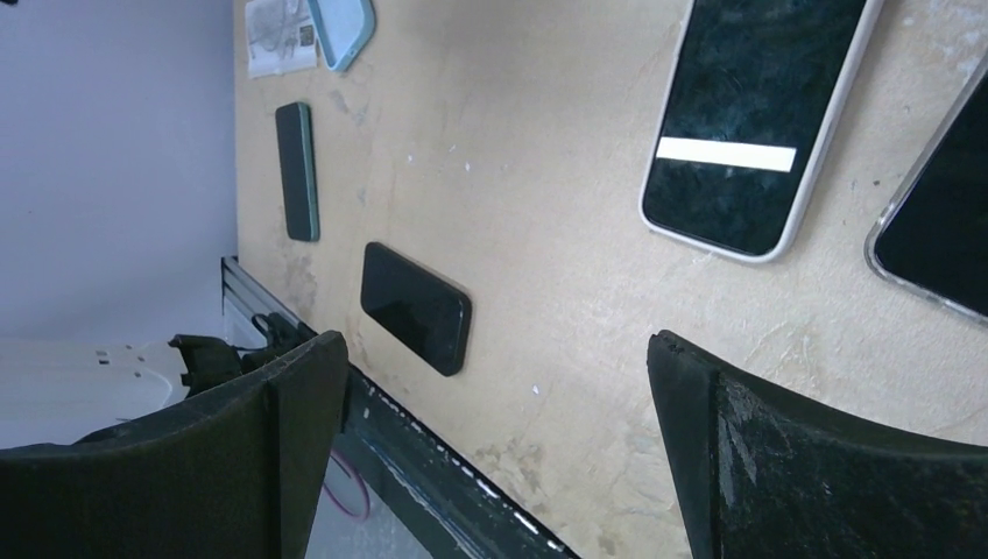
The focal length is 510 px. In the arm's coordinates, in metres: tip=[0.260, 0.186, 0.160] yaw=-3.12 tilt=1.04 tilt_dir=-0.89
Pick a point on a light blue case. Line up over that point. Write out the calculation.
Light blue case: pixel (351, 32)
Going straight down, the gripper lands at: (717, 288)
Error right in the picture ≈ -0.322 m
Error up in the picture ≈ 0.195 m
Picture right, in the arm's axes = (cos(yaw), sin(yaw)) = (cos(-3.12), sin(-3.12)) = (-1.000, -0.022)
Picture up, in the arm's axes = (-sin(yaw), cos(yaw)) = (0.022, -1.000)
Move = error right × picture right + error up × picture up = -0.322 × (-1.000, -0.022) + 0.195 × (0.022, -1.000) = (0.326, -0.188) m
Goal = tip + move = (0.260, 0.186) + (0.326, -0.188) = (0.586, -0.002) m
Length of the move = √(0.326² + (-0.188)²) = 0.376 m
Already lined up (within 0.02 m)? 0.376 ≥ 0.02, so no
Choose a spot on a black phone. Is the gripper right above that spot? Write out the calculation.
Black phone: pixel (416, 305)
Going straight down, the gripper lands at: (717, 288)
Error right in the picture ≈ -0.245 m
Error up in the picture ≈ -0.039 m
Picture right, in the arm's axes = (cos(yaw), sin(yaw)) = (cos(-3.12), sin(-3.12)) = (-1.000, -0.022)
Picture up, in the arm's axes = (-sin(yaw), cos(yaw)) = (0.022, -1.000)
Move = error right × picture right + error up × picture up = -0.245 × (-1.000, -0.022) + (-0.039) × (0.022, -1.000) = (0.244, 0.044) m
Goal = tip + move = (0.260, 0.186) + (0.244, 0.044) = (0.504, 0.230) m
Length of the move = √(0.244² + 0.044²) = 0.248 m
Lined up (within 0.02 m)? 0.248 ≥ 0.02, so no
